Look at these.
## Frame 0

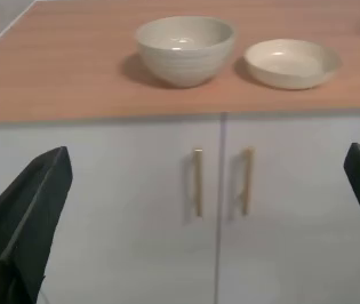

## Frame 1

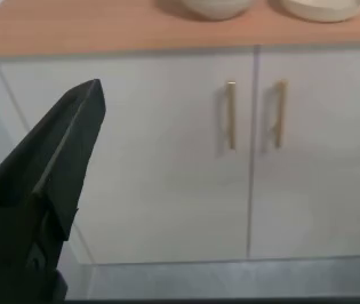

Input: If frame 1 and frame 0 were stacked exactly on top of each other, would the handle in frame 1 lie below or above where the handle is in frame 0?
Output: above
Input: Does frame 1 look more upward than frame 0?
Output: no
